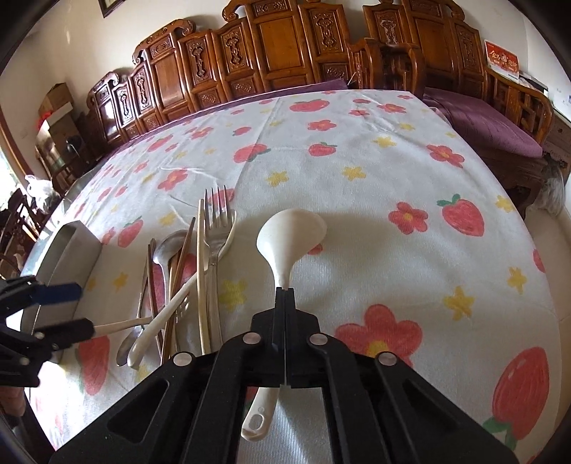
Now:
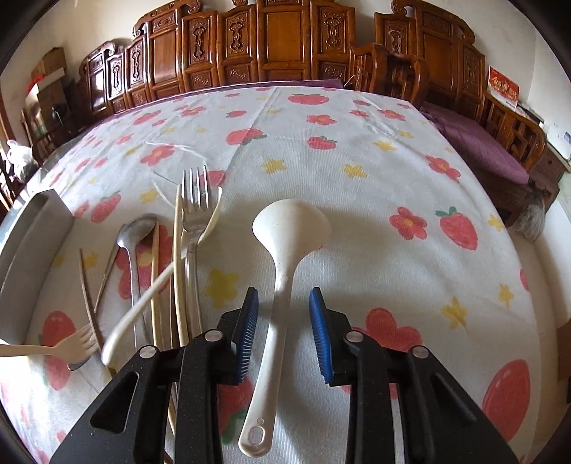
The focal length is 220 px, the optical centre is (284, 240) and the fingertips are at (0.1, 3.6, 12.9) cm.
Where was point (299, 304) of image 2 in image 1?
[302, 305]
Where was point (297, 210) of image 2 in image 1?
[293, 218]
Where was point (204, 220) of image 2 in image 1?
[223, 235]
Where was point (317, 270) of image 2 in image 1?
[317, 272]
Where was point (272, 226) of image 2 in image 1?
[270, 236]
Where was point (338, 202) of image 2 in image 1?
[337, 205]
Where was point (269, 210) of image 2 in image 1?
[269, 222]
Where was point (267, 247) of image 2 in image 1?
[265, 257]
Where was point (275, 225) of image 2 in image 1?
[272, 236]
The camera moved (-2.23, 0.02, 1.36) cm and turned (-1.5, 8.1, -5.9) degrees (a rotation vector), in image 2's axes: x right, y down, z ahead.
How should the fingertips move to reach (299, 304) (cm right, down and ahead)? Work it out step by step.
Match in image 1: (302, 305)
Lens distortion: small
Corrected for the turn = (302, 305) rotated by (1.5, -8.1, 5.9) degrees = (264, 299)
Disparity in x = 264 - 299 = -35 px
Pixels from centre = 264 - 284 = -20 px
Depth = (focal length × move right - pixels from centre × move ahead) / disparity = (220 × (-2.23) - (-20) × 1.36) / (-35) = (-490.6 - (-27.2)) / (-35) = -463.4 / (-35) = 13.2 cm
Right of the camera ≈ 1.0 cm
Down from the camera ≈ 4.0 cm
From the fingertips = (right, down, depth) - fingertips = (1.0, 4.0, 13.2) - (0.1, 3.6, 12.9) = (0.9, 0.4, 0.3) cm
Between the fingers? yes
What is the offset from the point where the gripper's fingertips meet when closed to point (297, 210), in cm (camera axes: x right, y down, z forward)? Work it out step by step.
Match in image 1: (293, 218)
Lens distortion: small
Corrected for the turn = (293, 218) rotated by (1.5, -8.1, 5.9) degrees = (264, 212)
Disparity in x = 264 - 297 = -33 px
Pixels from centre = 264 - 284 = -20 px
Depth = (focal length × move right - pixels from centre × move ahead) / disparity = (220 × (-2.23) - (-20) × 1.36) / (-33) = (-490.6 - (-27.2)) / (-33) = -463.4 / (-33) = 14.0 cm
Right of the camera = (x - centre x) × depth / focal length = (297 - 284) × 14.0 / 220 = 0.8 cm
Down from the camera = (y - centre y) × depth / focal length = (210 - 240) × 14.0 / 220 = -1.9 cm
From the fingertips = (right, down, depth) - fingertips = (0.8, -1.9, 14.0) - (0.1, 3.6, 12.9) = (0.7, -5.5, 1.1) cm
Between the fingers? no
